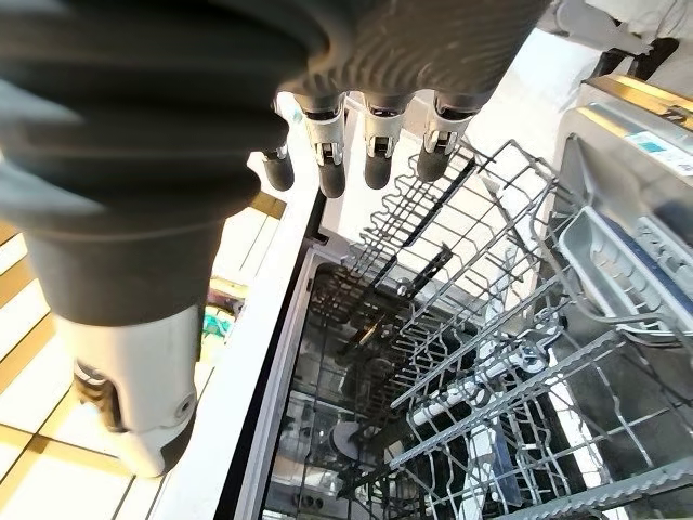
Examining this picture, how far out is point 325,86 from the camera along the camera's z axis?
83mm

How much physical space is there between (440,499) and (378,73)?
0.398 meters

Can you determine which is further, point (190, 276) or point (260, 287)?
point (260, 287)

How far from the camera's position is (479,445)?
0.354m

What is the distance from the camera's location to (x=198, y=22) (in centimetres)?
4.3

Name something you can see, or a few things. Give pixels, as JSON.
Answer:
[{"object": "rack", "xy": [486, 325]}]

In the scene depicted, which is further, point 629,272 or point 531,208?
point 531,208

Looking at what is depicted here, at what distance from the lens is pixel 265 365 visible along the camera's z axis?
0.352 m

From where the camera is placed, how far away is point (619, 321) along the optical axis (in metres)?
0.215

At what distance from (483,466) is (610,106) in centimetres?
38.3

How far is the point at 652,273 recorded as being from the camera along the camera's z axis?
239mm

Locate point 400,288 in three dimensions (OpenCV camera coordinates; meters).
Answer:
(0.113, 0.020, 0.550)

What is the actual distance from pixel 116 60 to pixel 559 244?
350 millimetres

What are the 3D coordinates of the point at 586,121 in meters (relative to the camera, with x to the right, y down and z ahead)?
(0.259, -0.156, 0.346)

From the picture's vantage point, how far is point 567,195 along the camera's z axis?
1.178 ft

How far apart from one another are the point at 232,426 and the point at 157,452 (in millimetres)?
217

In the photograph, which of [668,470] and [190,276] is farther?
[668,470]

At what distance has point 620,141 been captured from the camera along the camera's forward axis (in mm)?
309
